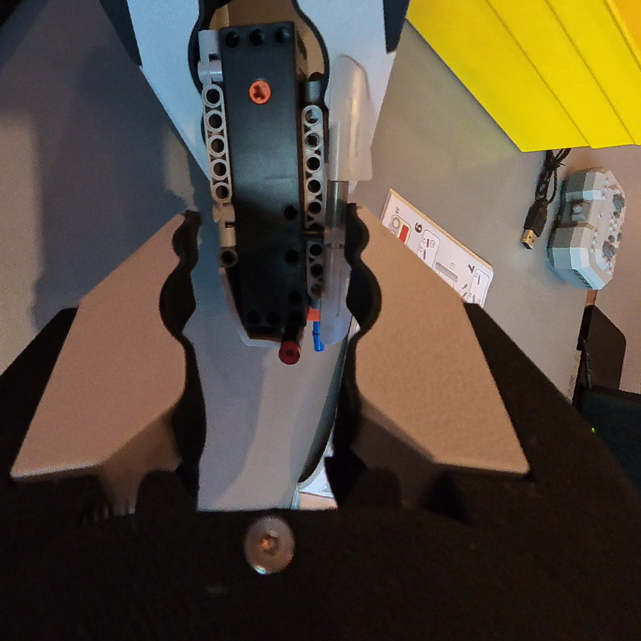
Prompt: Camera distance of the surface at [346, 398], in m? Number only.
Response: 0.077

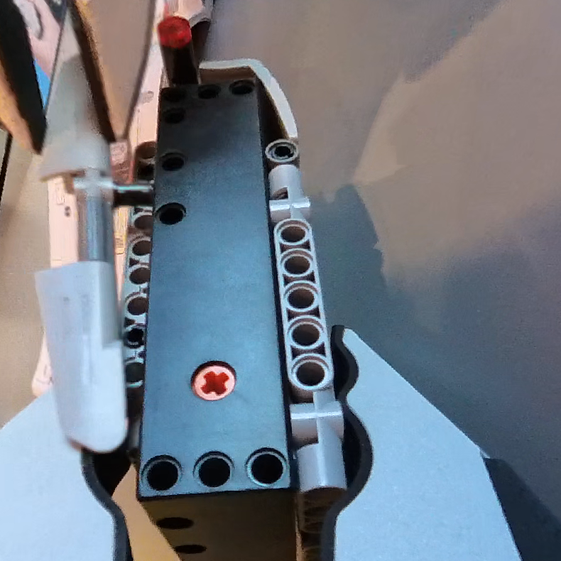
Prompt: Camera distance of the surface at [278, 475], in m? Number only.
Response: 0.087

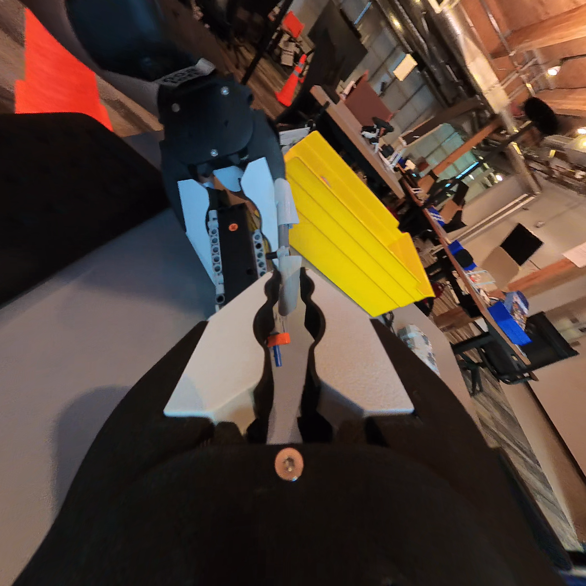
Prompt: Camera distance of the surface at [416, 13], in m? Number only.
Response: 4.881

